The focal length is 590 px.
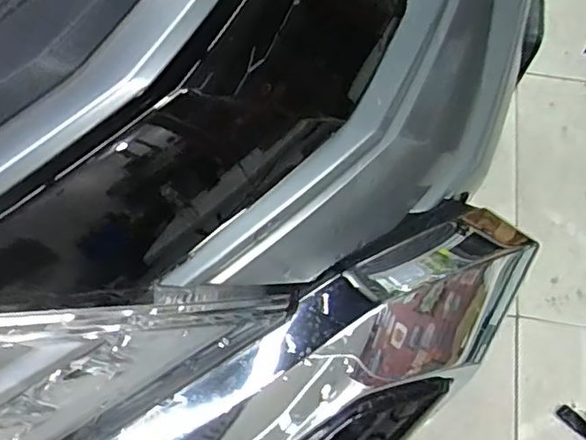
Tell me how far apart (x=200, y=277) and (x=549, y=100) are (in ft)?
4.606

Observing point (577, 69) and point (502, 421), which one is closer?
point (502, 421)

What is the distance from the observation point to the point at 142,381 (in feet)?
0.707

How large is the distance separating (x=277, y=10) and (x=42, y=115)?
0.215 m

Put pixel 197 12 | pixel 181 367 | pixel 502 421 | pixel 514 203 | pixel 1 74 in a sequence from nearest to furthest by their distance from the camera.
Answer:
pixel 1 74 < pixel 197 12 < pixel 181 367 < pixel 502 421 < pixel 514 203

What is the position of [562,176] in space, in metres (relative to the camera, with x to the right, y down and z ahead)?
(0.605, -0.097, 1.363)

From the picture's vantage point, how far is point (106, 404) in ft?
0.689

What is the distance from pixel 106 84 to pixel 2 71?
27 millimetres

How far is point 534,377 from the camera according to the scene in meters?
1.183

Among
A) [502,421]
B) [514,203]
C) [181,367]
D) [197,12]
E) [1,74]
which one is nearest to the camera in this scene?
[1,74]

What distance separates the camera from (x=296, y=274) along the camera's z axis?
0.243 m

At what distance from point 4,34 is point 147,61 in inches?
1.50

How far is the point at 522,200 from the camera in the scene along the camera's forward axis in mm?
1407

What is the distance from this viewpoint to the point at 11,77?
155mm

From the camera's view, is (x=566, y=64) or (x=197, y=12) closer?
(x=197, y=12)

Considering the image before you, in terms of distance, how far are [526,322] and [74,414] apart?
119.1 cm

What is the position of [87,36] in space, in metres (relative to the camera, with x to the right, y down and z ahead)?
(-0.058, -0.052, 0.166)

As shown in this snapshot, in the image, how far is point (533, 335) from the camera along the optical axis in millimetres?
1222

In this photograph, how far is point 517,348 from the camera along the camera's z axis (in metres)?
1.183

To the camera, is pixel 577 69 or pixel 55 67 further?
pixel 577 69

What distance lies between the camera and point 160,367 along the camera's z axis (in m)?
0.218

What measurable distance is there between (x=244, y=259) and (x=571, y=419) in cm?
113.3

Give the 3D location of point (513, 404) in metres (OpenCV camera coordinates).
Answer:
(0.420, 0.351, 1.152)
